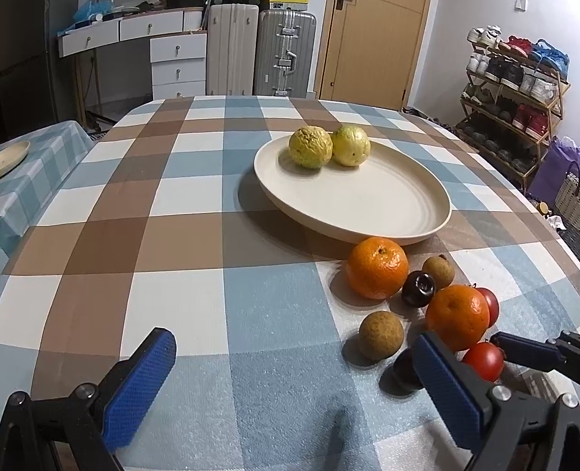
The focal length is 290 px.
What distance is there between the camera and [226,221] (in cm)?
30.5

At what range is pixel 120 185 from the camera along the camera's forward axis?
13.45 inches

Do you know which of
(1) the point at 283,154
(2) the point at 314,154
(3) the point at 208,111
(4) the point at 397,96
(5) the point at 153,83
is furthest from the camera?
(4) the point at 397,96

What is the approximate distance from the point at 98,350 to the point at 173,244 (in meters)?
0.130

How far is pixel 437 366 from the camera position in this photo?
0.249 ft

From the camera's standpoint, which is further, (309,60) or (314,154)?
(309,60)

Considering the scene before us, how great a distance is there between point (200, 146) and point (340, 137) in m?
0.227

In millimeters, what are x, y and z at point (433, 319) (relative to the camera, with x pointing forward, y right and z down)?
(197, 113, 65)

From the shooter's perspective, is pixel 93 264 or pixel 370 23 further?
pixel 370 23

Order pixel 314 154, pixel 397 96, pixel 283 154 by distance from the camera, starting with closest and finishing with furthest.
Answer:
pixel 314 154, pixel 283 154, pixel 397 96

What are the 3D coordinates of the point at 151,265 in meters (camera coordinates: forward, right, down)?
(0.247, -0.132, 0.027)

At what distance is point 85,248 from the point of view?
248mm

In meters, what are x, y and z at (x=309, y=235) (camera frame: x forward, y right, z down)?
(0.303, 0.021, 0.000)

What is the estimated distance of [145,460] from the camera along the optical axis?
121 millimetres

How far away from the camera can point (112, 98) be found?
2354mm

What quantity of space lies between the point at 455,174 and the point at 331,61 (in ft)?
9.896

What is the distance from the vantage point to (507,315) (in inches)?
9.47

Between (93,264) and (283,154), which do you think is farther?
(283,154)

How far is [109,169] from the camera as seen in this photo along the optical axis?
0.373 meters

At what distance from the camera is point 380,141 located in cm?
56.1

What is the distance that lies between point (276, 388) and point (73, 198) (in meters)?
0.361

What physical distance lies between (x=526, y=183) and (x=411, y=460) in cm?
228.6

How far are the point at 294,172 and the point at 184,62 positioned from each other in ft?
6.709
